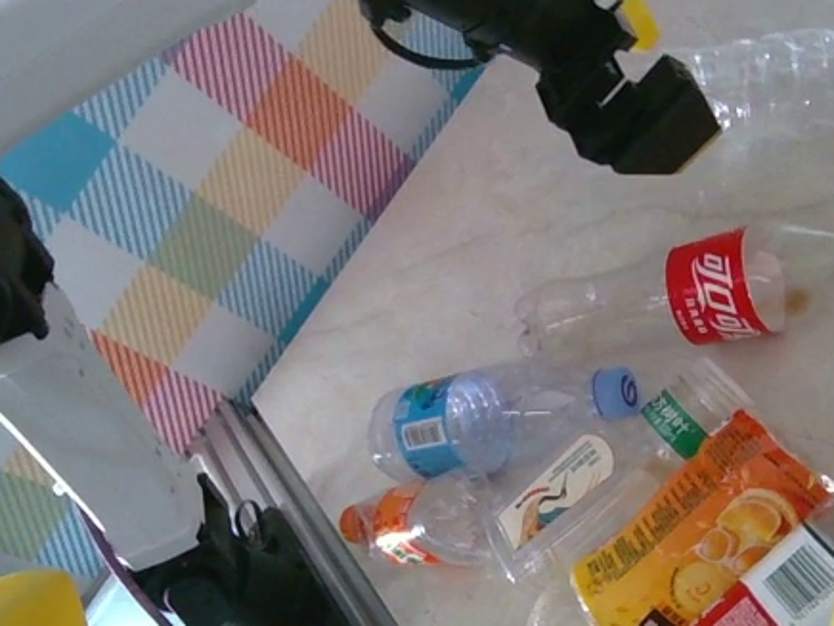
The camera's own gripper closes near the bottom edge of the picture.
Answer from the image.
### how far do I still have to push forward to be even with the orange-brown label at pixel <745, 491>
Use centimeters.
approximately 20.6 cm

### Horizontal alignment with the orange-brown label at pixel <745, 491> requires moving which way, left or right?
right

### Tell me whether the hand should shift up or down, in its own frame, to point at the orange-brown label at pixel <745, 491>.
down

